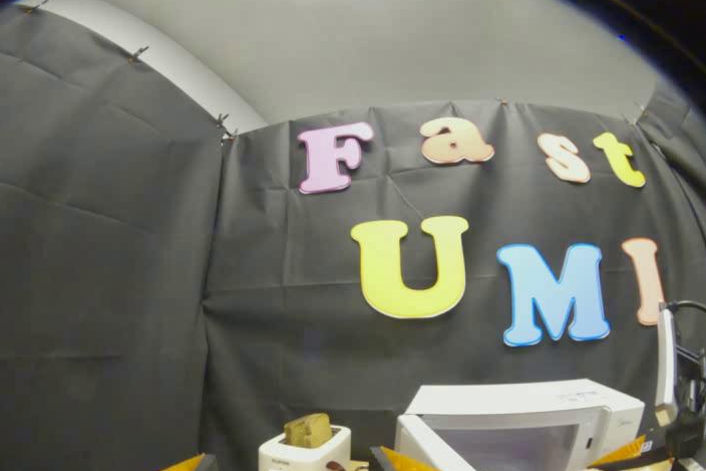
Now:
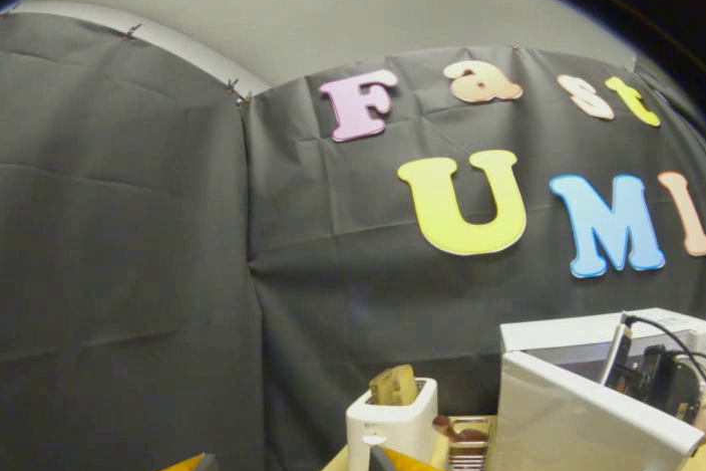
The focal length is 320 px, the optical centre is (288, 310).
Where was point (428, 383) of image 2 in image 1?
[342, 430]
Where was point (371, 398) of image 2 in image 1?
[285, 438]
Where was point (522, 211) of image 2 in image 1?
[463, 279]
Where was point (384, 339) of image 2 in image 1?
[315, 387]
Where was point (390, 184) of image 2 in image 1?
[342, 242]
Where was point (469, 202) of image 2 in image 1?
[413, 267]
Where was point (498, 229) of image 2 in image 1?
[436, 295]
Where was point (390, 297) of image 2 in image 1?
[324, 348]
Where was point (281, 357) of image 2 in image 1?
[219, 390]
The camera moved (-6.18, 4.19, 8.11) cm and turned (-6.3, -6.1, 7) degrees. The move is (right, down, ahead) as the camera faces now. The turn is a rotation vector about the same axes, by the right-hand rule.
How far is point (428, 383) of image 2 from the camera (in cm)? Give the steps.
Same point in image 1: (342, 430)
Lens distortion: too large to triangulate
Depth by eye ≈ 59.7 cm
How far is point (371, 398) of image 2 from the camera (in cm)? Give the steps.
Same point in image 1: (285, 438)
Lens distortion: too large to triangulate
Depth by eye ≈ 56.3 cm
